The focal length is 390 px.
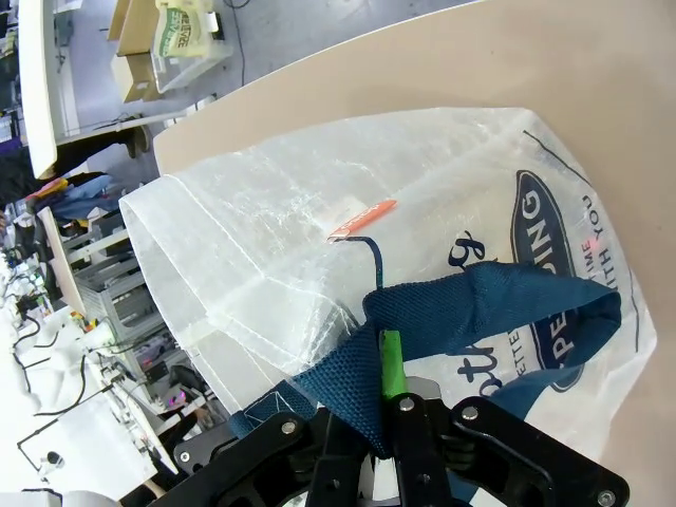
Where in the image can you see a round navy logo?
(548, 221)

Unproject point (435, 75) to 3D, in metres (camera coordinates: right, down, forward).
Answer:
(0.097, -0.176, 0.321)

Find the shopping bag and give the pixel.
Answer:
(317, 202)

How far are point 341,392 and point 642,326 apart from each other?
305 mm

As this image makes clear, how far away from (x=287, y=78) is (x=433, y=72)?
18.6 cm

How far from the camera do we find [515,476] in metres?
0.077

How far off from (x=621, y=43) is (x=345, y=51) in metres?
0.275

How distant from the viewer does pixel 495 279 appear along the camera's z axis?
159 mm

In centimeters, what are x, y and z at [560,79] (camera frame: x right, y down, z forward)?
(18.8, -15.3, 25.3)

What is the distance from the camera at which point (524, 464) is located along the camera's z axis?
0.075 meters

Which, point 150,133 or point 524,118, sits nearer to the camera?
point 524,118

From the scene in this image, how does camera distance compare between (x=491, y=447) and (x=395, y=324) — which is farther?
(x=395, y=324)

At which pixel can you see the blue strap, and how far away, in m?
(496, 306), 0.158 m

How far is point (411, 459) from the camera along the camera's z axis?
77mm

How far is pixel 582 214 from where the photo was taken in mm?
247

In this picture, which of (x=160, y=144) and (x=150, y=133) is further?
(x=150, y=133)

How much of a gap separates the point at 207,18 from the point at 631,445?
1.893 metres

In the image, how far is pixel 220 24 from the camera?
1.485m

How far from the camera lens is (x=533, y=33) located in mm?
250

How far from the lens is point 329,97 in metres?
0.401
